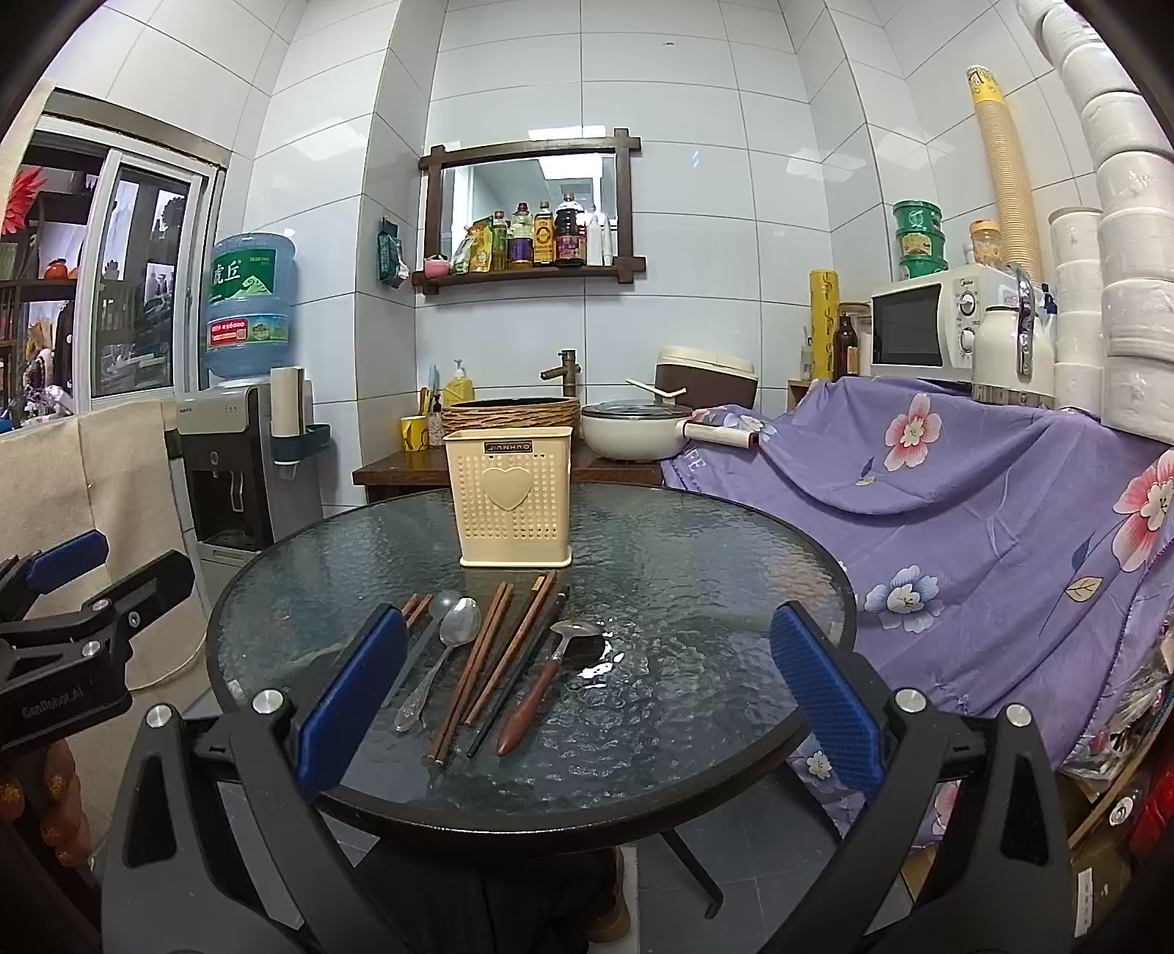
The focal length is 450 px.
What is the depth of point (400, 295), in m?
1.303
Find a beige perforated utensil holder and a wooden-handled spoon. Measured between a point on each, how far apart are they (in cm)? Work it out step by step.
Beige perforated utensil holder: at (511, 475), depth: about 49.1 cm
Wooden-handled spoon: at (523, 713), depth: about 26.0 cm
Offset across the image: about 15.9 cm
Depth offset = 49.1 - 26.0 = 23.1 cm
Straight-line distance = sqrt(offset across the image^2 + depth offset^2) = sqrt(15.9^2 + 23.1^2) = 28.0 cm
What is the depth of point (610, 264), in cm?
131.0
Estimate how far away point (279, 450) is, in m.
0.907
